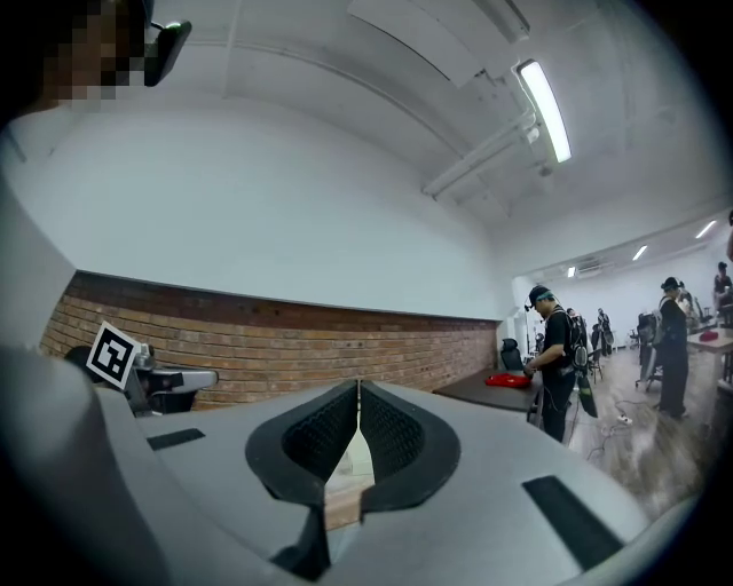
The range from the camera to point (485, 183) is one hundred eighty-one centimetres.
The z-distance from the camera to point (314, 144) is one hundred eight centimetres.
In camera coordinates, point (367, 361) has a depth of one hundred fourteen centimetres.
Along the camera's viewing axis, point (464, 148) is one hundred forty-nine centimetres out.
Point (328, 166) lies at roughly one hundred eleven centimetres from the camera.
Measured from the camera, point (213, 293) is seventy-five centimetres away.
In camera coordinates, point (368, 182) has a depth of one hundred twenty-nine centimetres.
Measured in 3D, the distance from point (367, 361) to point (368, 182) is one hundred thirty-nine centimetres.
